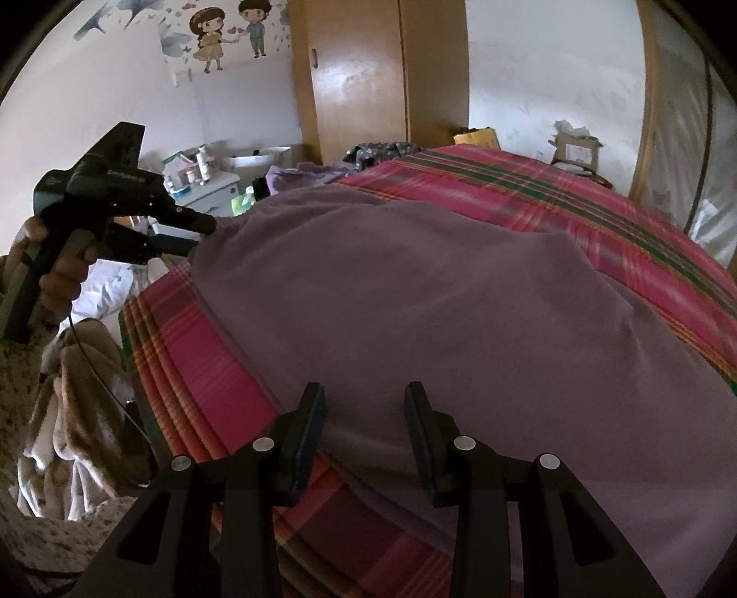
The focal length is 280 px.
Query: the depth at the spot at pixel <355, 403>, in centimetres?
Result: 12.4 cm
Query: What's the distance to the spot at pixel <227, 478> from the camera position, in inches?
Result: 2.4 in
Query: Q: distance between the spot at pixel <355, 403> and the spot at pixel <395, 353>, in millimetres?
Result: 33 mm
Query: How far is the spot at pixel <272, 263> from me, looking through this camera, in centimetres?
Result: 19.5 cm
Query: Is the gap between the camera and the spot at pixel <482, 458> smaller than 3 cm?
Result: No
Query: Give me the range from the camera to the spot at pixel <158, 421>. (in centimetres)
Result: 12.7 cm
